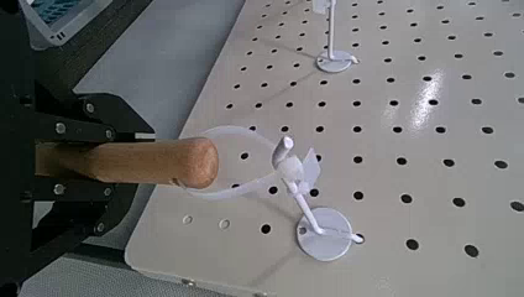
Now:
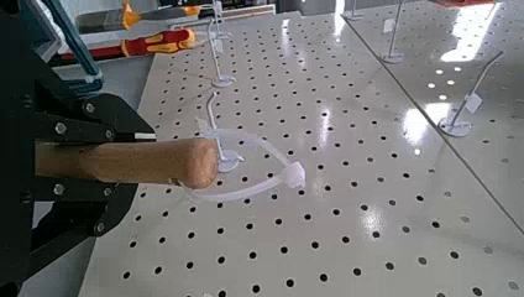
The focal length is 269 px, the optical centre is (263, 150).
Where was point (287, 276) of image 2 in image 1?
[403, 190]
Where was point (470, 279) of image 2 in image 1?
out of view
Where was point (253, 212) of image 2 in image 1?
[364, 115]
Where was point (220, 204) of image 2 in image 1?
[322, 103]
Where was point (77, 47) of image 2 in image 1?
out of view
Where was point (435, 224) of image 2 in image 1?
out of view
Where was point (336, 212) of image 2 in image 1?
[487, 131]
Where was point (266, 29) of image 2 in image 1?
out of view
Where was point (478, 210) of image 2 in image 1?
out of view
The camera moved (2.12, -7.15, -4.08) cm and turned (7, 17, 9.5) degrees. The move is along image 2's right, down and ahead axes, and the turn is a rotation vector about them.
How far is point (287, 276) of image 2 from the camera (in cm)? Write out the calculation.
Same point in image 1: (403, 190)
Lens distortion: small
Corrected for the turn = (403, 190) rotated by (-7, -17, -9.5) degrees = (321, 203)
Parallax in y = 203 − 276 = -73 px
Pixels from centre = 203 − 150 = 53 px
Depth = (focal length × move down − pixels from centre × move ahead) ÷ parallax = (269 × (-7.15) − 53 × (-4.08)) ÷ (-73) = (-1923.35 − (-216.24)) ÷ (-73) = -1707.11 ÷ (-73) = 23.4 cm
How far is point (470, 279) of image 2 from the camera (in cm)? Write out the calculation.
Same point in image 1: out of view, so can't triangulate
Depth ≈ 21.6 cm
